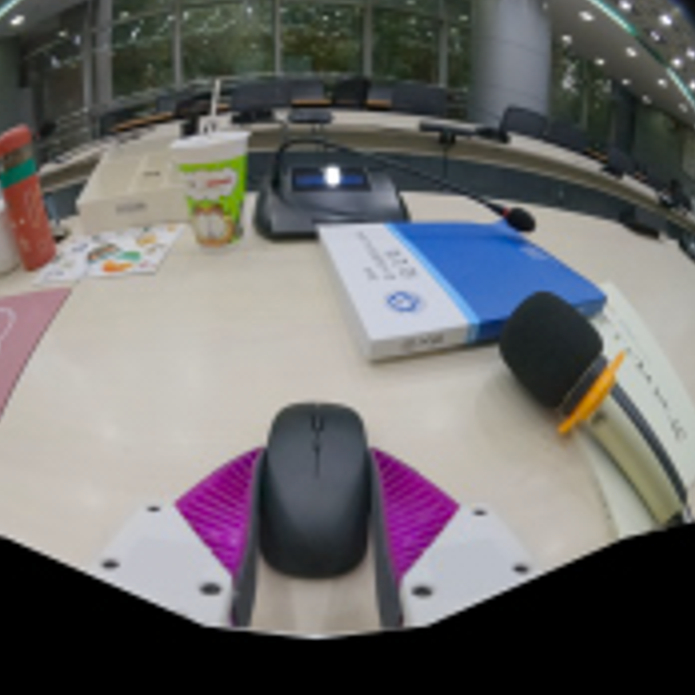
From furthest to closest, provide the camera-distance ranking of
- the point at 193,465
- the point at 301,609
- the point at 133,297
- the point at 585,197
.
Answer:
the point at 585,197 → the point at 133,297 → the point at 193,465 → the point at 301,609

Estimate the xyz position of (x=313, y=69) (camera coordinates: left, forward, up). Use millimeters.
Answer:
(378, 3704, 3837)

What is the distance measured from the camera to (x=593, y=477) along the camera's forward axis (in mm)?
193

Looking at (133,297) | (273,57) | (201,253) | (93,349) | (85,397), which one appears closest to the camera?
(85,397)

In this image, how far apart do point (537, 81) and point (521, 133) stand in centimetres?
82.8

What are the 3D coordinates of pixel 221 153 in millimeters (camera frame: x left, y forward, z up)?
(126, 303, 198)

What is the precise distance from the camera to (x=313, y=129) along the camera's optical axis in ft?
4.17

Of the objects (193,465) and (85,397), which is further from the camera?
(85,397)

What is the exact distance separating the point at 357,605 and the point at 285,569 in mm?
43

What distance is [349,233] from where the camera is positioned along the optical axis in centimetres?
38.9

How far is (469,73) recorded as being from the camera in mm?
3965

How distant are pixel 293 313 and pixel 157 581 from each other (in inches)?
10.43

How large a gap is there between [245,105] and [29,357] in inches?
93.91

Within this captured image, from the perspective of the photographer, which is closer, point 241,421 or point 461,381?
point 241,421

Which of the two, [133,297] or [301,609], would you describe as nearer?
[301,609]

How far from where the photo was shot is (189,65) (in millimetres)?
3129

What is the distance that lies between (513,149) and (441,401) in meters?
1.74

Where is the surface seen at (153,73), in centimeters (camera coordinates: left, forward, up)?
(251.4, 299.7, 363.8)

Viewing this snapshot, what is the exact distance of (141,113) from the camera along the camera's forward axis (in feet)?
10.87

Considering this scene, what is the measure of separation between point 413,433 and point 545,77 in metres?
4.23

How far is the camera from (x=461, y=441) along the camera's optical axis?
0.728ft

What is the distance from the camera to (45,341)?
25.2 cm

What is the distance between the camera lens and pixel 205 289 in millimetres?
329
